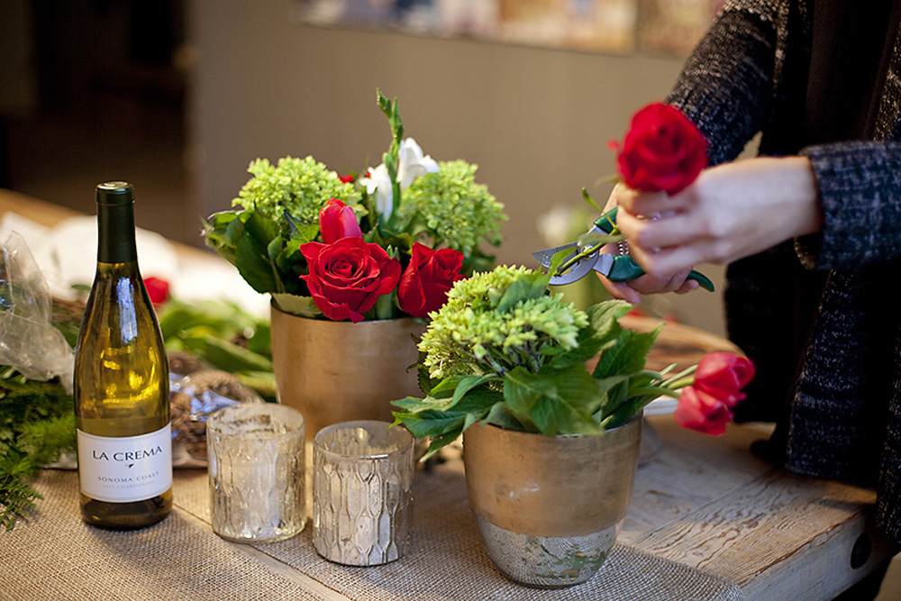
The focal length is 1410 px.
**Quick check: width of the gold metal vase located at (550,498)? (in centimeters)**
12.8 cm

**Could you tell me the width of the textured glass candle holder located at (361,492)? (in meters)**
0.082 m

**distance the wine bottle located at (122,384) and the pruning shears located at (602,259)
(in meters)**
0.435 m

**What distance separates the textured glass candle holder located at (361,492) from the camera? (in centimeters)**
115.2 cm

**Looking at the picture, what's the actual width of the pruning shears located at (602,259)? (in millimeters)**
54 mm

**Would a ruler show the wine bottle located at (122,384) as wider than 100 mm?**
no

